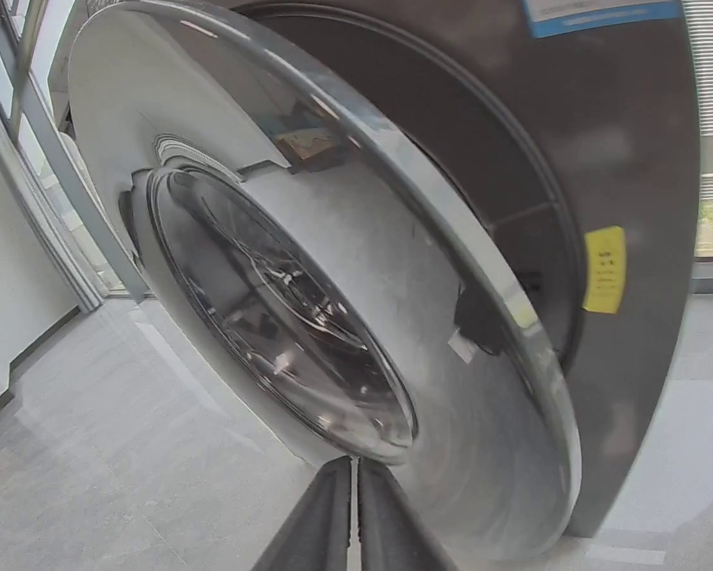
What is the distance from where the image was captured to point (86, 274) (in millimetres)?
2759

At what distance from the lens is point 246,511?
0.60m

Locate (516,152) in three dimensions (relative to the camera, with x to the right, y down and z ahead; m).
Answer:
(0.078, -0.065, 0.147)

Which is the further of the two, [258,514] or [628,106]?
[258,514]

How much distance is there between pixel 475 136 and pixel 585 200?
0.207ft

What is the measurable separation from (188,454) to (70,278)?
2.98m

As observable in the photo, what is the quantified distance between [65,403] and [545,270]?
7.000 feet

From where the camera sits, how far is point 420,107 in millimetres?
157

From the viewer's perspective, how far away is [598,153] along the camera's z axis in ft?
0.42

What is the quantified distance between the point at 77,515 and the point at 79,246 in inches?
116.60

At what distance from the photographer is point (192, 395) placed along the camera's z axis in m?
1.04

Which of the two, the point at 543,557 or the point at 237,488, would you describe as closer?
the point at 543,557

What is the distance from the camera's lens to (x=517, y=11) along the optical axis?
107 millimetres

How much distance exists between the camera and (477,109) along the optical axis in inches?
5.65

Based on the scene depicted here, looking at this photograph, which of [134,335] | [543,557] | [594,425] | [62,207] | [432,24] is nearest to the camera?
[432,24]

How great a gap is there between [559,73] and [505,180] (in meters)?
0.06

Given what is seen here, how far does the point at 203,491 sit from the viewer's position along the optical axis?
2.232 feet

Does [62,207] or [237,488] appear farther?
[62,207]

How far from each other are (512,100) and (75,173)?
8.889ft

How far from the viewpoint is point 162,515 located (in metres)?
0.64

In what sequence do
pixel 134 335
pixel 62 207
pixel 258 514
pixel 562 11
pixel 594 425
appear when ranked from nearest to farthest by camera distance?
1. pixel 562 11
2. pixel 594 425
3. pixel 258 514
4. pixel 134 335
5. pixel 62 207

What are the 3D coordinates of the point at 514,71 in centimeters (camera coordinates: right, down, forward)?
(7.1, -9.4, 12.4)

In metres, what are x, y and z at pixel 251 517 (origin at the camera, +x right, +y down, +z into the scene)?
(-0.214, 0.484, 0.589)
